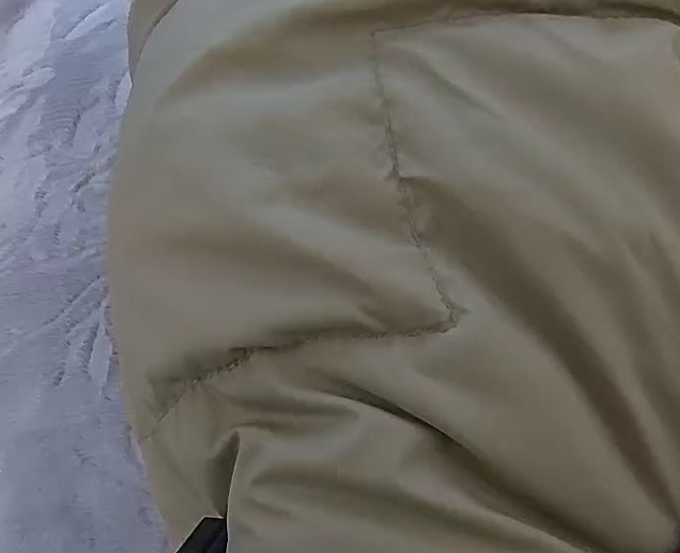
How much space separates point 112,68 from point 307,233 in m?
0.227

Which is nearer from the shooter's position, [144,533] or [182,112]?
[182,112]

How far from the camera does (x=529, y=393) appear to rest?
8.5 centimetres

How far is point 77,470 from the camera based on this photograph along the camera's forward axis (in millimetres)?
186

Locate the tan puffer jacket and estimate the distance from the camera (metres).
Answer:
(511,240), 0.088 metres

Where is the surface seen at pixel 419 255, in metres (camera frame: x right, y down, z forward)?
(0.012, -0.003, 0.092)

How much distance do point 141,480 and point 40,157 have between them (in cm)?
15.3

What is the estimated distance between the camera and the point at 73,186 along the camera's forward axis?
24.1cm

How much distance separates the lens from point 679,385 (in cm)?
8.6

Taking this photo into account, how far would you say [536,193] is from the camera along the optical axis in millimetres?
88

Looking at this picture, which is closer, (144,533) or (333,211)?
(333,211)

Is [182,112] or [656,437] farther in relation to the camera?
[182,112]

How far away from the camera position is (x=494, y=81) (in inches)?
3.77

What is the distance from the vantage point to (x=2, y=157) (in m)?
0.249

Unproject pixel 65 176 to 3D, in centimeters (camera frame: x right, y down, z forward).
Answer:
(-12.1, -4.6, 24.4)

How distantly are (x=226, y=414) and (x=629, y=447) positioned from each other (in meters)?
0.068

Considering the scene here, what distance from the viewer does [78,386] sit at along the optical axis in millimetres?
201

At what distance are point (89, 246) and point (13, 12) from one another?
16.0cm
